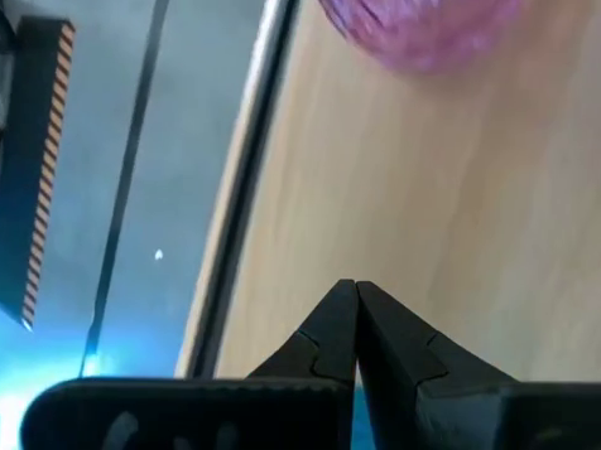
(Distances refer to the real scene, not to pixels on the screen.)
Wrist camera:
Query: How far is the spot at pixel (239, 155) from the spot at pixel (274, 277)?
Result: Approximately 8.1 centimetres.
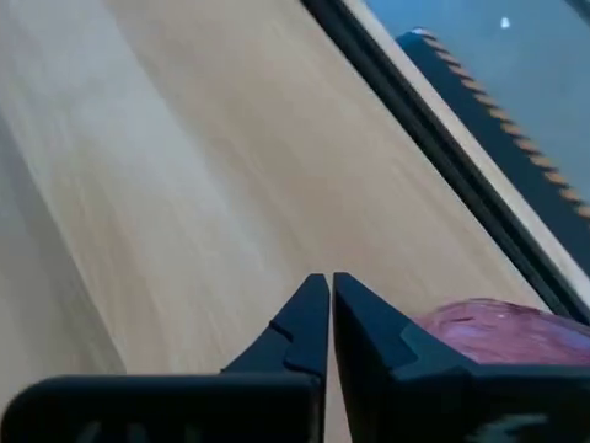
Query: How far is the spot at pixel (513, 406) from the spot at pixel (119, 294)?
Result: Approximately 20.5 centimetres.
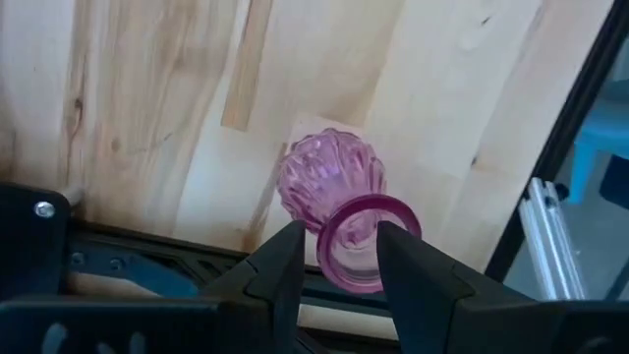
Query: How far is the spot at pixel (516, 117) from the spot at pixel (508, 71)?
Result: Approximately 3.3 centimetres.
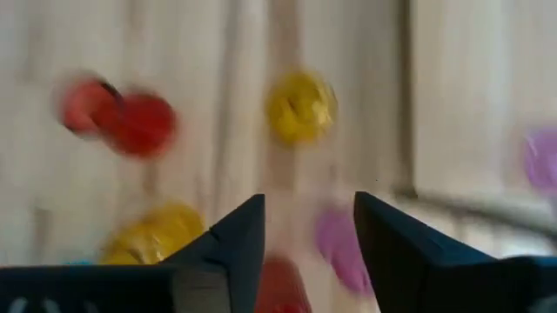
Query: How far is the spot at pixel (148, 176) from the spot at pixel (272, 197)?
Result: Approximately 13.2 centimetres.
